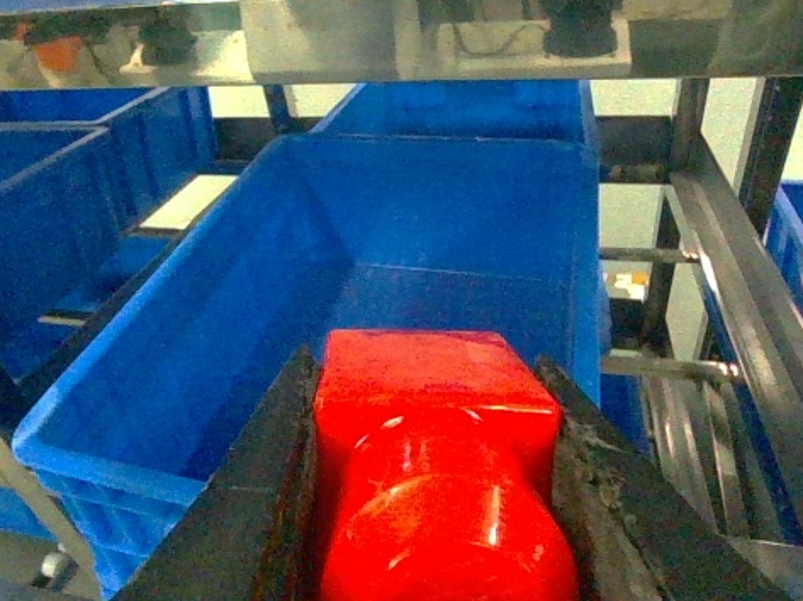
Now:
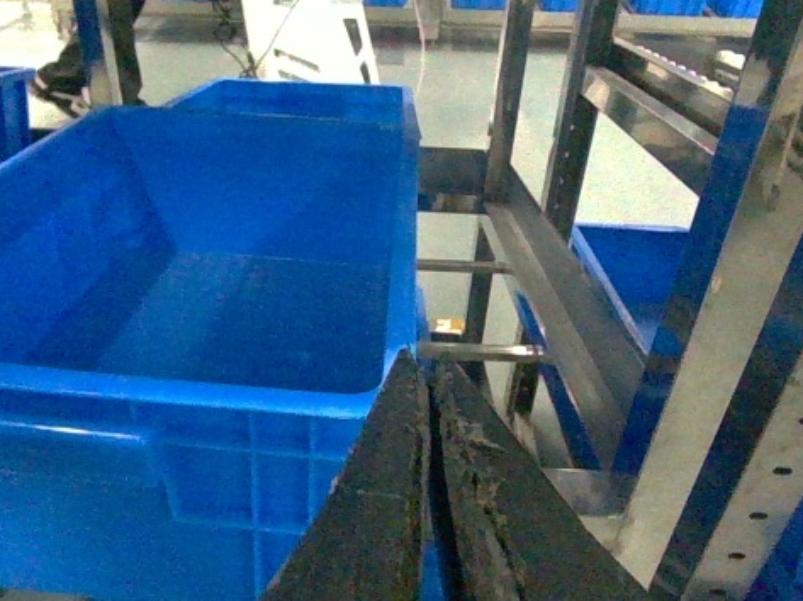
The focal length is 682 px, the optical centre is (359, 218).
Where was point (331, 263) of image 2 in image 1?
[507, 276]
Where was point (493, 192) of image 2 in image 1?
[679, 162]
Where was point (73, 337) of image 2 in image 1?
[271, 363]
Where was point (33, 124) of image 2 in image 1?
[215, 114]
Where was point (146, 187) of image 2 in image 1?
[324, 207]
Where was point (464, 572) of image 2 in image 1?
on the gripper
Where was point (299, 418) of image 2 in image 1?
hidden
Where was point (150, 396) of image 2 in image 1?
hidden
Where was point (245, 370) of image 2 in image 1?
hidden
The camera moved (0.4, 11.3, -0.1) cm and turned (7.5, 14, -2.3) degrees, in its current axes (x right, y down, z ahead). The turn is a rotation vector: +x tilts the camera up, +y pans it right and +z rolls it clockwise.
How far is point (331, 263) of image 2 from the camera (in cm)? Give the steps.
In image 1: (507, 276)
Lens distortion: small
Without the rotation = (507, 276) rotated by (-7.5, -14, 2.3) degrees = (335, 368)
Shift in y = 368 - 263 = 105 px
Pixels from centre = 368 - 218 = 150 px
Depth = (focal length * move down - pixels from centre * move ahead) / shift = (682 * 11.3 - 150 * (-0.1)) / 105 = (7706.6 - (-15)) / 105 = 7721.6 / 105 = 73.5 cm
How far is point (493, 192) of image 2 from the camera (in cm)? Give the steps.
In image 1: (679, 162)
Lens distortion: small
Without the rotation = (679, 162) rotated by (-7.5, -14, 2.3) degrees = (493, 261)
Shift in y = 261 - 192 = 69 px
Pixels from centre = 261 - 218 = 43 px
Depth = (focal length * move down - pixels from centre * move ahead) / shift = (682 * 11.3 - 43 * (-0.1)) / 69 = (7706.6 - (-4.3)) / 69 = 7710.9 / 69 = 111.8 cm
